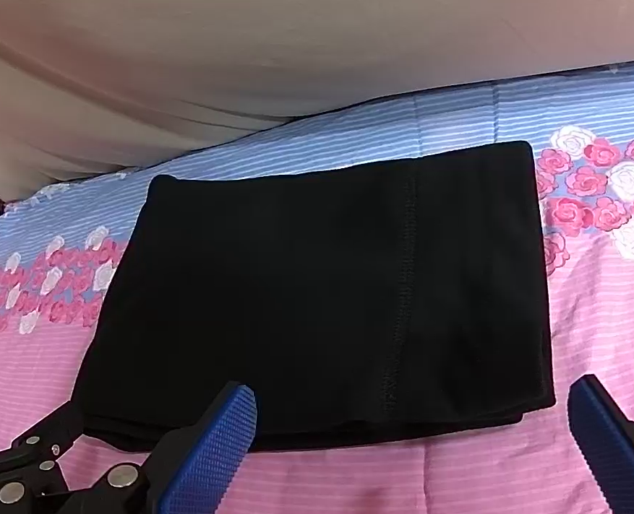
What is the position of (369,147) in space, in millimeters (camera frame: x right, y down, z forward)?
(42, -91, 361)

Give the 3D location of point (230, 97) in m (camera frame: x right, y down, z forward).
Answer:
(-0.077, -0.134, 0.358)

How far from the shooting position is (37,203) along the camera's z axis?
57.0 cm

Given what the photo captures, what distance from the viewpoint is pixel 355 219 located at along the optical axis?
26.2 centimetres

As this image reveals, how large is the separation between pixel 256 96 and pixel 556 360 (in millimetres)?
300

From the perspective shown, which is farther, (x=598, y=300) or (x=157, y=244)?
(x=157, y=244)

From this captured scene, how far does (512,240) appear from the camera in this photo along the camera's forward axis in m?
0.21

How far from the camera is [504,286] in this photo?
19.7 cm

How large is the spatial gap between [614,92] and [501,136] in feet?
0.38

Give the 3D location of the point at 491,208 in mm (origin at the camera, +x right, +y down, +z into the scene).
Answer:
(91, -26, 221)

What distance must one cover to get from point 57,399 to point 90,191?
0.29 metres

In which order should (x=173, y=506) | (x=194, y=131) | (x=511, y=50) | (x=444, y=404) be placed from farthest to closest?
(x=194, y=131) > (x=511, y=50) > (x=444, y=404) > (x=173, y=506)

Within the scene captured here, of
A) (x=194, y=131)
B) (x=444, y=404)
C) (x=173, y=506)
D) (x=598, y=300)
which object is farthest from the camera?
(x=194, y=131)

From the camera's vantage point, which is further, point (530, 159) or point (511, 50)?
point (511, 50)

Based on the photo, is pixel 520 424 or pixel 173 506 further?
pixel 520 424

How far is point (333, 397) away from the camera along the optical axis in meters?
0.20

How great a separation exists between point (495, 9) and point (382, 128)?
15.0 cm

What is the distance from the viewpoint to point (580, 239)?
9.62 inches

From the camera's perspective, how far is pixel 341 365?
212mm

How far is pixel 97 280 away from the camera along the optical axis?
1.316ft

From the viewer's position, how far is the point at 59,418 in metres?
0.17

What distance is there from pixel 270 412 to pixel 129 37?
0.27 m

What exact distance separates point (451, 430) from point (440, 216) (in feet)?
0.38
